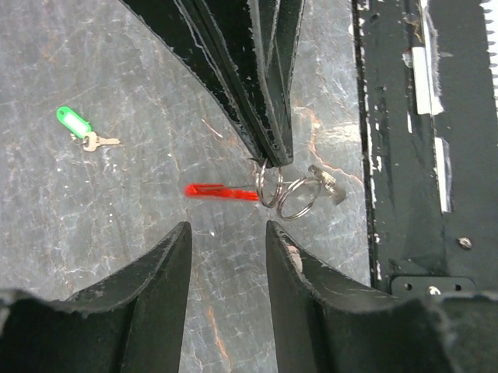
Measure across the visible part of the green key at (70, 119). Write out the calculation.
True size ≈ 4.6 cm
Endpoints: (59, 109), (86, 133)
Size in the image = sqrt((86 - 59)^2 + (133 - 109)^2) = 36 px
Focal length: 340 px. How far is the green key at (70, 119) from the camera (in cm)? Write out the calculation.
Depth = focal length * true size / size in the image = 340 * 4.6 / 36 = 43.4 cm
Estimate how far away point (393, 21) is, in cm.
34.3
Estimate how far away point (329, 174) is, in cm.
34.4
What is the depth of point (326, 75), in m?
0.36
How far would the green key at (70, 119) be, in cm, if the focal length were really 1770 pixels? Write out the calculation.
Depth = focal length * true size / size in the image = 1770 * 4.6 / 36 = 226.2 cm
